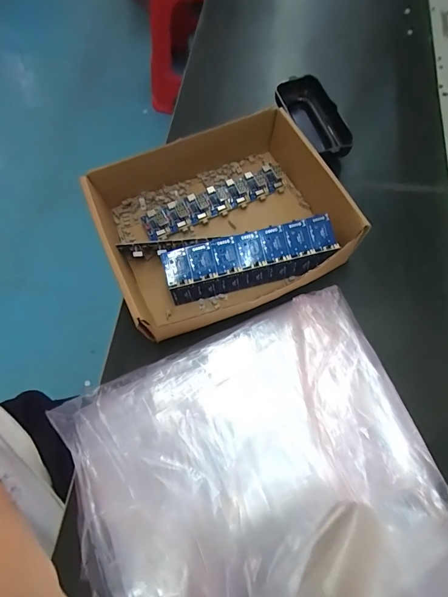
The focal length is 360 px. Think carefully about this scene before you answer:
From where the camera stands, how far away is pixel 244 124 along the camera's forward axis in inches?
13.34

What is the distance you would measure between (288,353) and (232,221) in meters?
0.140

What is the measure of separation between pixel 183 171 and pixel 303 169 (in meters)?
0.119

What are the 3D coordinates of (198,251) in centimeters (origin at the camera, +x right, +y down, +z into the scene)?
(-2.2, -4.0, 30.2)

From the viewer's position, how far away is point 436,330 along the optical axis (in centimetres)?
30.8

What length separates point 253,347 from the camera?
30.1cm

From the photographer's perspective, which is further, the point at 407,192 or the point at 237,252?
the point at 407,192

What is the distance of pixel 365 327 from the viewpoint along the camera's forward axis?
305mm

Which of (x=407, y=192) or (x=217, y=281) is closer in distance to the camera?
(x=217, y=281)

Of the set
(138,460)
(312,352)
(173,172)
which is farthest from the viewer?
(173,172)

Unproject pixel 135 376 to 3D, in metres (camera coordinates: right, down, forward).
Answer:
(-0.072, 0.064, 0.293)

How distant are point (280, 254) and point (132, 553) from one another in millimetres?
247

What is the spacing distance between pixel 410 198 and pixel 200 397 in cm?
28.8

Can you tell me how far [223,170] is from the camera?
37.4cm

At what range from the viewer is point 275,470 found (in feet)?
0.922

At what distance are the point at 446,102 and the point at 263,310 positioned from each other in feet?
1.140

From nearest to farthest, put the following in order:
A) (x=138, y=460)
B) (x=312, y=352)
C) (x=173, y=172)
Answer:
(x=138, y=460) < (x=312, y=352) < (x=173, y=172)

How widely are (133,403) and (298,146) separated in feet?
0.913

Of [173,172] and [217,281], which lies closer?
[217,281]

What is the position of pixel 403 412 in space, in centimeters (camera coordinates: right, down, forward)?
(13.8, 8.7, 27.5)

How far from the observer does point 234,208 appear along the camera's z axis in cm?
35.4

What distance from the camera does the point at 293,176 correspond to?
364 millimetres

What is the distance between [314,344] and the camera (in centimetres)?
29.1
